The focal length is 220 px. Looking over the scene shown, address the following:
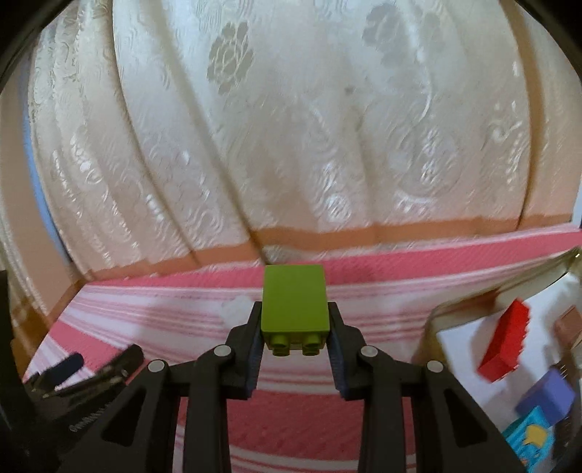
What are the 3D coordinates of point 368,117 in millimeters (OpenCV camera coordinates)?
(79, -140, 195)

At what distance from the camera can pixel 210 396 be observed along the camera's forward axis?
54 mm

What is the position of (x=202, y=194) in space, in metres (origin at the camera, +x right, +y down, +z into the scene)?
(-0.102, -0.063, 0.231)

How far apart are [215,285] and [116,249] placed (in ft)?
0.721

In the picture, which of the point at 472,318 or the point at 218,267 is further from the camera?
the point at 218,267

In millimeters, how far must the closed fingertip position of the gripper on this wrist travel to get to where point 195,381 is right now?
77

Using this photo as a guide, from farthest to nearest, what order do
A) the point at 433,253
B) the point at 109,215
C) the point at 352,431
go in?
1. the point at 109,215
2. the point at 433,253
3. the point at 352,431

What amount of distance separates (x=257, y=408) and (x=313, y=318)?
0.102 m

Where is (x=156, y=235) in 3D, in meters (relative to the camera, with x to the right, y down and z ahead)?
(-0.194, -0.021, 0.276)

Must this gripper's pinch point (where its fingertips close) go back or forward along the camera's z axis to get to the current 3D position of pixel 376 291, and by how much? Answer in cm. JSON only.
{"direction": "forward", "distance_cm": 8.7}

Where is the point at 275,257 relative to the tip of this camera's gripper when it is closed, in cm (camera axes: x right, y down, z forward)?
(-2.6, -2.6, 18.9)

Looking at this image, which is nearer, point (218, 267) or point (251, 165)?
point (251, 165)

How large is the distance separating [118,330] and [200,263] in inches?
6.54

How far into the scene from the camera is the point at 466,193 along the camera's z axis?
0.687 feet

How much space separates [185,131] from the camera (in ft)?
0.622

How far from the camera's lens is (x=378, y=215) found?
25.5cm

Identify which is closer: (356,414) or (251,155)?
(356,414)

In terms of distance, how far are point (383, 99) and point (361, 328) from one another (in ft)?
0.742

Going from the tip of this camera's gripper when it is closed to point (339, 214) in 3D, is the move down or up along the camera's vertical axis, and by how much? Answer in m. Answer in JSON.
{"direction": "up", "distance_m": 0.077}

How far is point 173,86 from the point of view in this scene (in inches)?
6.45

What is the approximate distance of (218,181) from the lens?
236 mm

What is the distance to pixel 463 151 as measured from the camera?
0.590ft

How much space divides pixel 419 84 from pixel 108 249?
52.0cm

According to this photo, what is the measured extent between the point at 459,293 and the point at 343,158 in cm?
18.4

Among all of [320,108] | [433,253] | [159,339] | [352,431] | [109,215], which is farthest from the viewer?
[109,215]

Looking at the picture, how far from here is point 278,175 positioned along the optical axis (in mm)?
239

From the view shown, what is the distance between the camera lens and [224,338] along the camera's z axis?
0.665ft
